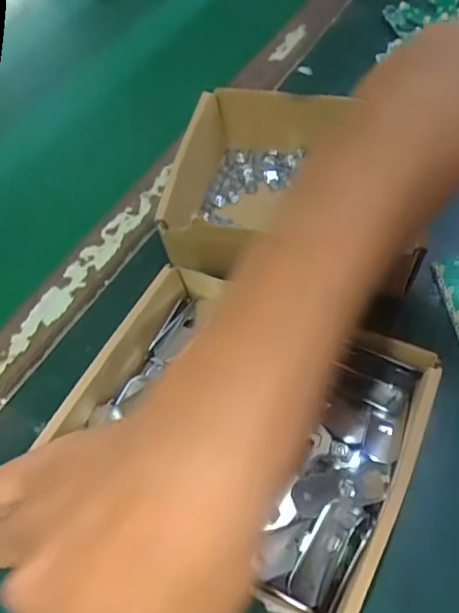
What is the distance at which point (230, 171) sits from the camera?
0.431 m

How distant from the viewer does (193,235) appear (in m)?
0.341

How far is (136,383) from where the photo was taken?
0.306 m

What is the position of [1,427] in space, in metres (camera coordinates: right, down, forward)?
(-0.134, 0.072, 0.336)

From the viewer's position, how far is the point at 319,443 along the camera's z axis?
275 mm

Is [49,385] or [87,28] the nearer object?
[49,385]

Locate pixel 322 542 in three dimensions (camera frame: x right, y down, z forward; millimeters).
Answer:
(43, 110, 248)

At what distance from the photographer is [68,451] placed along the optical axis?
0.626ft

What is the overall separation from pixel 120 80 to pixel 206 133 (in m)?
0.539

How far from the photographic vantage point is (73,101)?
901 mm

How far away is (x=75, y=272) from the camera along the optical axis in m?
0.398

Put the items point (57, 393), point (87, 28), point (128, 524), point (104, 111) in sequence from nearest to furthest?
point (128, 524) < point (57, 393) < point (87, 28) < point (104, 111)

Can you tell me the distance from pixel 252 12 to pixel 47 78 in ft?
1.515

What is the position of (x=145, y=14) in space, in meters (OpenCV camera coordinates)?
(-0.116, -0.410, 0.787)

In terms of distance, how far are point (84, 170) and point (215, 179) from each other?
0.632 meters

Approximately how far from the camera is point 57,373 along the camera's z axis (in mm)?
352

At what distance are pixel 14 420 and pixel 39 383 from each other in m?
0.026

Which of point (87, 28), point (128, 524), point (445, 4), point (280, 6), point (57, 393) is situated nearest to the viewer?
point (128, 524)

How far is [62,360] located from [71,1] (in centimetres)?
62.5

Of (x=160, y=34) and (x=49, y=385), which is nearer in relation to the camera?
(x=49, y=385)

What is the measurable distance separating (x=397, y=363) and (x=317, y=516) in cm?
9.0

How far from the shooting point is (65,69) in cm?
85.4
